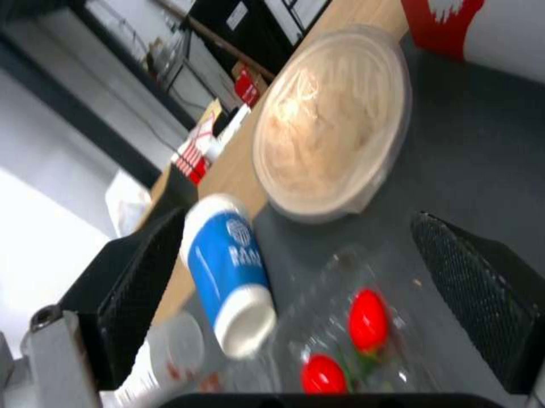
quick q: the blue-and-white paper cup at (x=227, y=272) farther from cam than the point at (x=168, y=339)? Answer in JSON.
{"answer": false}
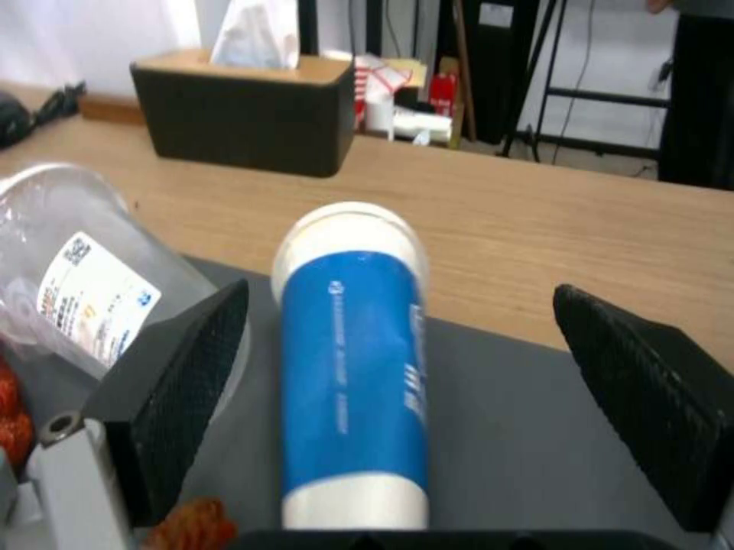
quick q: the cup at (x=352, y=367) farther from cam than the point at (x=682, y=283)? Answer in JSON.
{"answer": false}
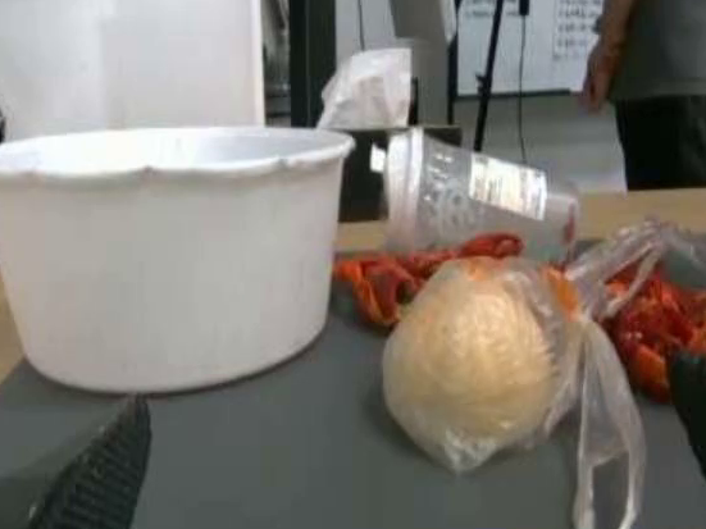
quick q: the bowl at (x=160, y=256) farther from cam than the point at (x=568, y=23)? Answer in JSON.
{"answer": false}
